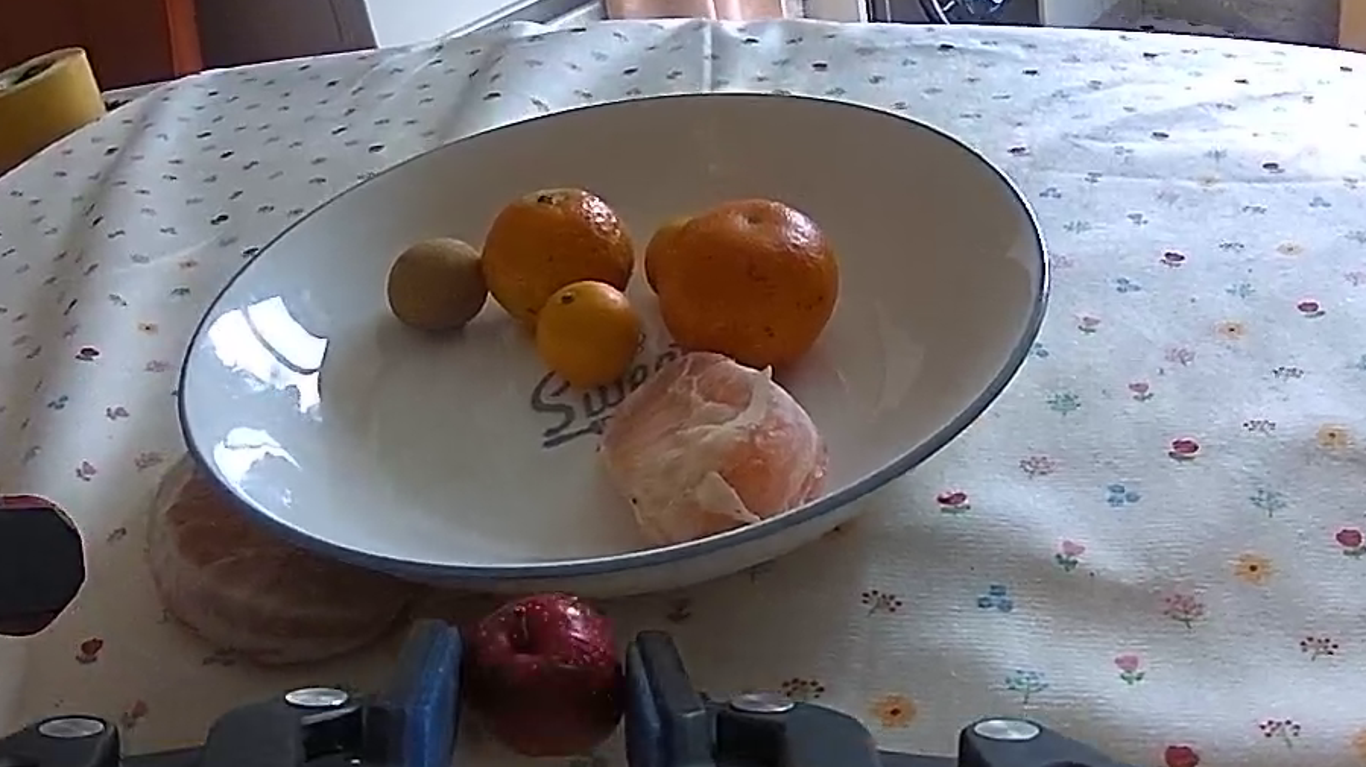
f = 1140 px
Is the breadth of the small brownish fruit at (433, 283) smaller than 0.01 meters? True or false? false
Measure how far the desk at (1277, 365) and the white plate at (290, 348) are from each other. 0.255 meters
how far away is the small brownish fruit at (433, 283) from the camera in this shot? 0.309 meters
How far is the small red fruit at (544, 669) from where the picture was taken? 0.127 meters
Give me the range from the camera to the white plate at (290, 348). 0.298 meters
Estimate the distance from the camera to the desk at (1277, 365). 0.238 meters
